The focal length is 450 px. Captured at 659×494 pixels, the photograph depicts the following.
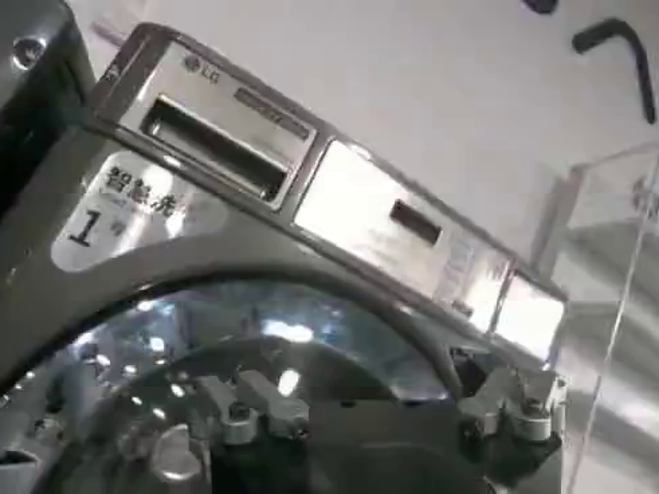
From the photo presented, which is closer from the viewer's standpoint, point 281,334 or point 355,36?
point 281,334

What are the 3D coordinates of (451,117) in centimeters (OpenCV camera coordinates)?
(44.7, -47.1, 160.9)

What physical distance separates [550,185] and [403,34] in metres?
0.848

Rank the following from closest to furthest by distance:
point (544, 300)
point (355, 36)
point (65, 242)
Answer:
point (65, 242) → point (544, 300) → point (355, 36)

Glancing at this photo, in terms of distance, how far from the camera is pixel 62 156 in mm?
440

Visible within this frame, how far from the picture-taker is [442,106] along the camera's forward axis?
1.596m

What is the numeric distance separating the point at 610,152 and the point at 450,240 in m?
1.834

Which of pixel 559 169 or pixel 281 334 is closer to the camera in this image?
pixel 281 334

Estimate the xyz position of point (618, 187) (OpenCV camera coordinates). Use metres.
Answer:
(1.190, -0.246, 1.768)

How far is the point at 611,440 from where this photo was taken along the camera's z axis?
1.754 metres

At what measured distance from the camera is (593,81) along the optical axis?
76.33 inches

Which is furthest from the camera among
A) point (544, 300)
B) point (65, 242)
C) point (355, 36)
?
point (355, 36)

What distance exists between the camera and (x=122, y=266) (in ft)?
1.423

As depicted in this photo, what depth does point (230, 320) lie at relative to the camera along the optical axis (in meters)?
0.459

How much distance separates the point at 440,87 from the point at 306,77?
20.48 inches

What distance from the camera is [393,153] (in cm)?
149.9

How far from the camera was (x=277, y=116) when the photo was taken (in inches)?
19.81

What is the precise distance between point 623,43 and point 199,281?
2420 millimetres

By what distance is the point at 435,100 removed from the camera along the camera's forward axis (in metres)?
1.584

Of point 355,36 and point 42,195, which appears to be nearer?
point 42,195

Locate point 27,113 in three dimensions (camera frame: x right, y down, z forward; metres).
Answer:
(-0.297, -0.131, 0.452)

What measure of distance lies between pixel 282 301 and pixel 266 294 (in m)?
0.019

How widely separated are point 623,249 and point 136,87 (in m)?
1.672
